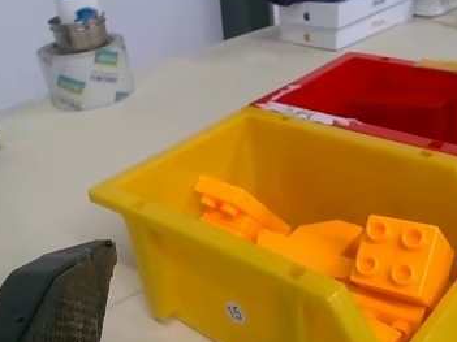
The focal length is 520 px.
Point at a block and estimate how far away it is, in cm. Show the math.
Pixel: (404, 262)
Edges: (359, 245), (449, 272)
Size in pixels = √((449 - 359)² + (272 - 245)²) = 94 px
Physical size ≈ 4.1 cm
Depth = focal length × physical size / size in pixels = 520 × 4.1 / 94 = 22.7 cm
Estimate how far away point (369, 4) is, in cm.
66.2
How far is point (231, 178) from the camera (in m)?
0.310
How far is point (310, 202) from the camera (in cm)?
30.0
